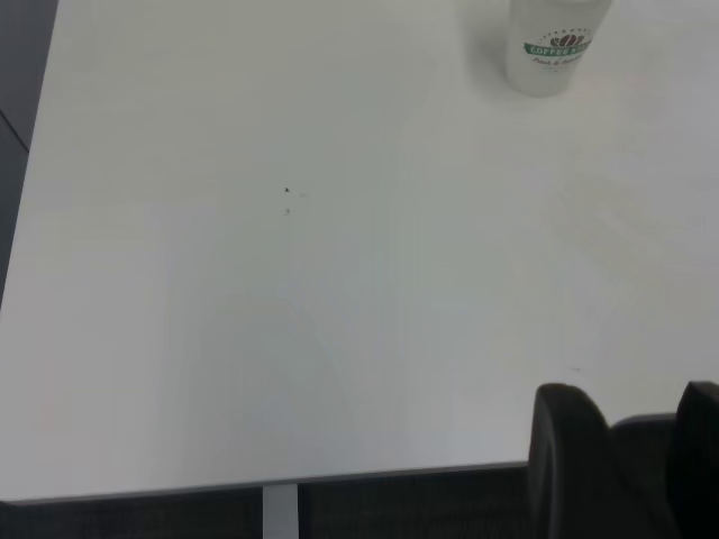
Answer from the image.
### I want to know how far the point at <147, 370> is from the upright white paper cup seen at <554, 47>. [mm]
Approx. 403 millimeters.

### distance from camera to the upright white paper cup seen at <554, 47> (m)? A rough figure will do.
Approx. 0.55 meters.

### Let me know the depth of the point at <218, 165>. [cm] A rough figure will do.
Approx. 59 centimeters.

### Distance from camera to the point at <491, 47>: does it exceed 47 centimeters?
Yep.

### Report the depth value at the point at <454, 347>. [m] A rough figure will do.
Approx. 0.51 meters.

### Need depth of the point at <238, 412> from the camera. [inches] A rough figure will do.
Approx. 19 inches.

